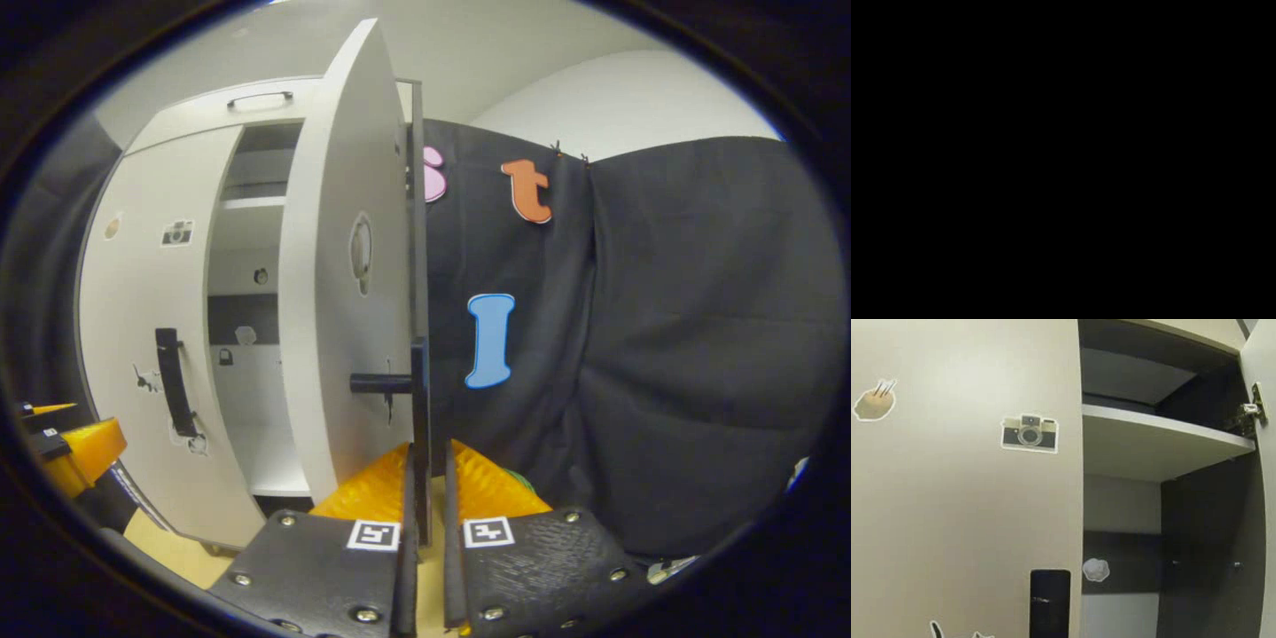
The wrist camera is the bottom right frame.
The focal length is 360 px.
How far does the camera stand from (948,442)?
276 millimetres

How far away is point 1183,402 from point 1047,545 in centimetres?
42.9

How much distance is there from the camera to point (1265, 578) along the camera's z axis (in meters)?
0.347

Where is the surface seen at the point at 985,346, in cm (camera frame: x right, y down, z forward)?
(-6.8, -14.7, 31.2)

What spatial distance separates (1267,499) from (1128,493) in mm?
280

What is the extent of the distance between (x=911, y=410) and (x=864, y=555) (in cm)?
14.1

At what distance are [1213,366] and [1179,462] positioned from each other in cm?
18.0

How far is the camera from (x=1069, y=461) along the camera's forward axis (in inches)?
11.64

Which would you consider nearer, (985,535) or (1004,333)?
(985,535)

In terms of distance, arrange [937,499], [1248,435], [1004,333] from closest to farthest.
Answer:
[937,499] → [1004,333] → [1248,435]

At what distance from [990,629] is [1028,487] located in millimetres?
130

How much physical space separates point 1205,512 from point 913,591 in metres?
0.416

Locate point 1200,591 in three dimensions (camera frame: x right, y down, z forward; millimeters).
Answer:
(207, 178, 472)

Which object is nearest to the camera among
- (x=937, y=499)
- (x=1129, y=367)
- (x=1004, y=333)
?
(x=937, y=499)

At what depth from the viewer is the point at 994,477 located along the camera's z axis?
0.276 metres

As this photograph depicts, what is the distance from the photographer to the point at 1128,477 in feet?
1.995

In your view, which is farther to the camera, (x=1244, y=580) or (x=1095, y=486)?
(x=1095, y=486)

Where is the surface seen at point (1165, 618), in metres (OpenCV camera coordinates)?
(0.183, 0.262, 0.545)

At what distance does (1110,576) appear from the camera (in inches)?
22.64

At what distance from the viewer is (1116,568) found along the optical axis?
1.904 ft

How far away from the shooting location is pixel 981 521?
0.865 ft

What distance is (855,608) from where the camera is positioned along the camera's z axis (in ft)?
0.721
